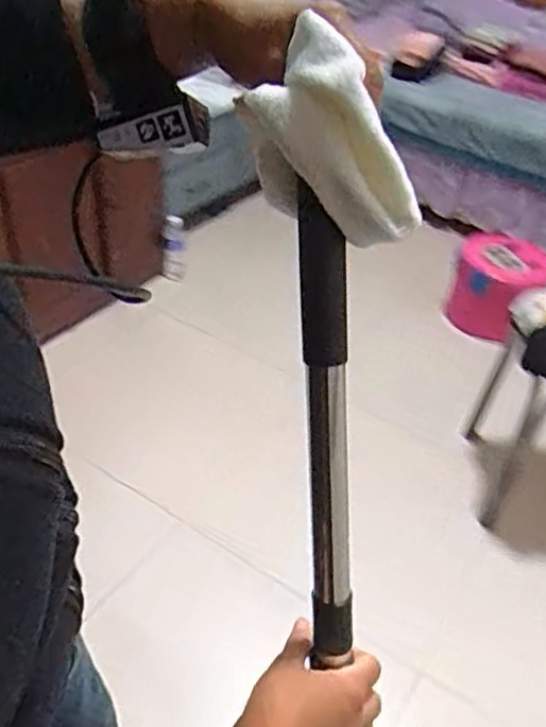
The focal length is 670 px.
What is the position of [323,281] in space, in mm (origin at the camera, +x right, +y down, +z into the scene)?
(31, -50, 406)

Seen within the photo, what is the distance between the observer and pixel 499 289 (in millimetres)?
2123

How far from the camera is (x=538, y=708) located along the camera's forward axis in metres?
1.44

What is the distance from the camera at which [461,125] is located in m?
2.44

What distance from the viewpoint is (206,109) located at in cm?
41.8

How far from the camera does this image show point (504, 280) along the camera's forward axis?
211.1cm

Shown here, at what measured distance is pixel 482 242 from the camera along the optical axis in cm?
230.1

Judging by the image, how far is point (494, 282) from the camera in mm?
2121

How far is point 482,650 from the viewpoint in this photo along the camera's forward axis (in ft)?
5.04

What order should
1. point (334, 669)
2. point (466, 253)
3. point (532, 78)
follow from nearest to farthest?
point (334, 669) → point (466, 253) → point (532, 78)

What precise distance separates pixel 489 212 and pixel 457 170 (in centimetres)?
20.5

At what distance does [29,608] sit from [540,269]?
6.909 feet

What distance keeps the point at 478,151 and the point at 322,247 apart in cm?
232.2

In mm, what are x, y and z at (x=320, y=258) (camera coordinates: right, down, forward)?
(28, -62, 393)

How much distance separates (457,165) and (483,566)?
153.8 cm

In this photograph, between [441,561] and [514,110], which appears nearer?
[441,561]

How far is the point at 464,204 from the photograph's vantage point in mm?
2558

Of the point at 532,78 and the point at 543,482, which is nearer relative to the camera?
the point at 543,482

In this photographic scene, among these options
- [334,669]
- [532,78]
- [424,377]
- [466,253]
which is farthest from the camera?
[532,78]

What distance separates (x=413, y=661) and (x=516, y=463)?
623mm

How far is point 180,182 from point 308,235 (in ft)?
0.38

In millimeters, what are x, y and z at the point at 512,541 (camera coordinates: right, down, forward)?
(594, 441, 1660)

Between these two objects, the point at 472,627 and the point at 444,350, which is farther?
the point at 444,350
